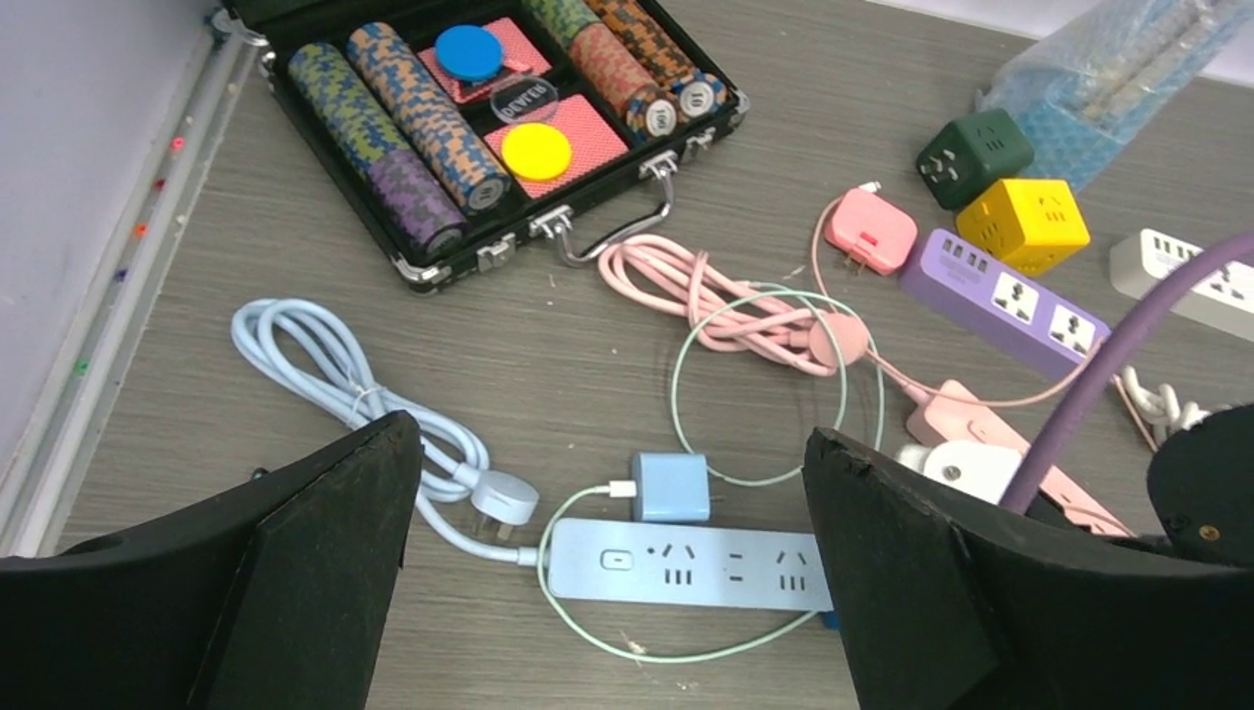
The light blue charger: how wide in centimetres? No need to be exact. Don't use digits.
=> Four centimetres
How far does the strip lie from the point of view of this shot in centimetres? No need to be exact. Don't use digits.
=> Thirty-seven centimetres
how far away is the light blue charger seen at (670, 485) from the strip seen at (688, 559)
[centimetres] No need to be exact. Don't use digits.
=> Four centimetres
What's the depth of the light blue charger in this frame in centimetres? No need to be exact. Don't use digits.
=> Thirty-eight centimetres
